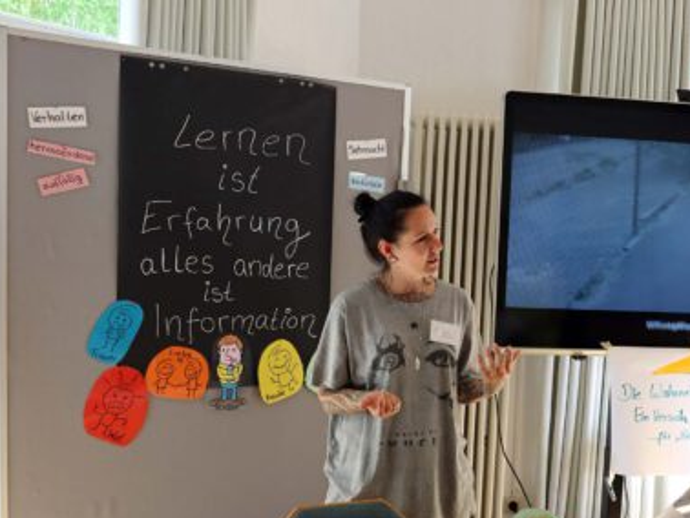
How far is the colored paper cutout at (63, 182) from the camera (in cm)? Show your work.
Endpoints: (38, 188), (88, 176)
True size ≈ 15.0 cm
Size in the image = sqrt((88 - 38)^2 + (188 - 176)^2) = 51 px
Focal length ≈ 890 px
Distance = focal length * true size / size in the image = 890 * 15.0 / 51 = 261.8 cm
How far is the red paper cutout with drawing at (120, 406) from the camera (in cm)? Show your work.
Endpoints: (119, 365), (119, 446)
True size ≈ 24.8 cm
Size in the image = 446 - 365 = 81 px
Distance = focal length * true size / size in the image = 890 * 24.8 / 81 = 272.5 cm
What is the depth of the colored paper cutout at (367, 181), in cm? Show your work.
Endpoints: (347, 181), (386, 184)
True size ≈ 13.6 cm
Size in the image = sqrt((386 - 347)^2 + (184 - 181)^2) = 39 px
Distance = focal length * true size / size in the image = 890 * 13.6 / 39 = 310.4 cm
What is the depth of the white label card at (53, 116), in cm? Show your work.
Endpoints: (27, 118), (87, 116)
True size ≈ 17.4 cm
Size in the image = sqrt((87 - 27)^2 + (118 - 116)^2) = 60 px
Distance = focal length * true size / size in the image = 890 * 17.4 / 60 = 258.1 cm
